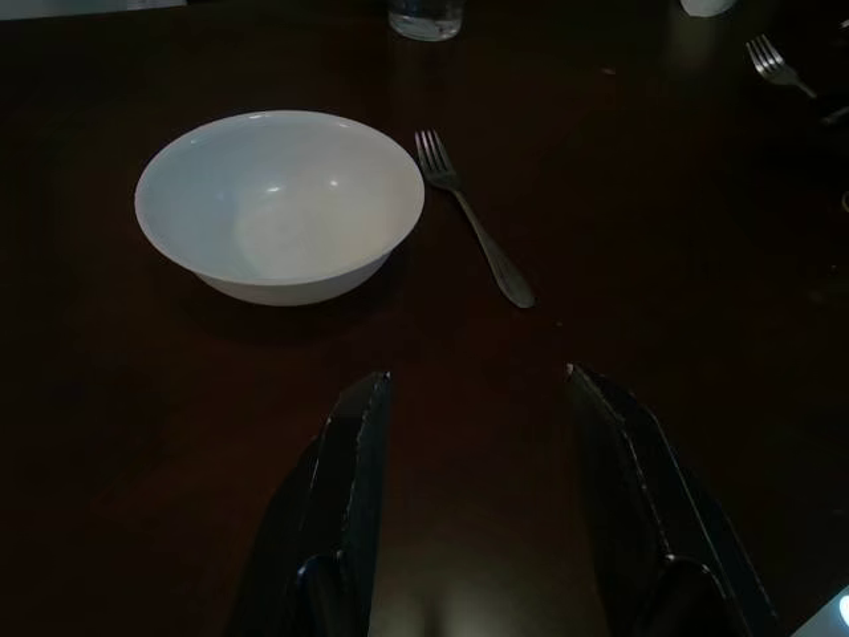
breadth of the bowl at (279,205) = 0.144 m.
camera range to the bowl at (279,205) = 0.330 m.
